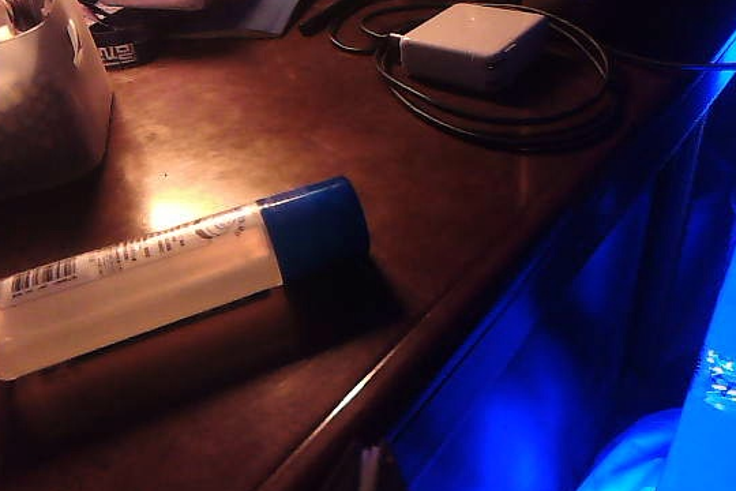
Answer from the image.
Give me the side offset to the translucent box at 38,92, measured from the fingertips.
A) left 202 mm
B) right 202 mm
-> A) left 202 mm
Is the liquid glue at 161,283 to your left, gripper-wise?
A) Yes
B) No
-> A) Yes
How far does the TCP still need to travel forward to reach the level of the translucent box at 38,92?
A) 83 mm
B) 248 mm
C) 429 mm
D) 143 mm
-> B) 248 mm
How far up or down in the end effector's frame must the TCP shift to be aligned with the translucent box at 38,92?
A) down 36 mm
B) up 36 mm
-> A) down 36 mm
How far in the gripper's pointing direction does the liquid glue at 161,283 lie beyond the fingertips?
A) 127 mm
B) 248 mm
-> A) 127 mm
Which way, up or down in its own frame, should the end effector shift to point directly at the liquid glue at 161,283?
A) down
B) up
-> A) down
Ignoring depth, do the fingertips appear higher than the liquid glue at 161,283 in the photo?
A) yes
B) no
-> B) no
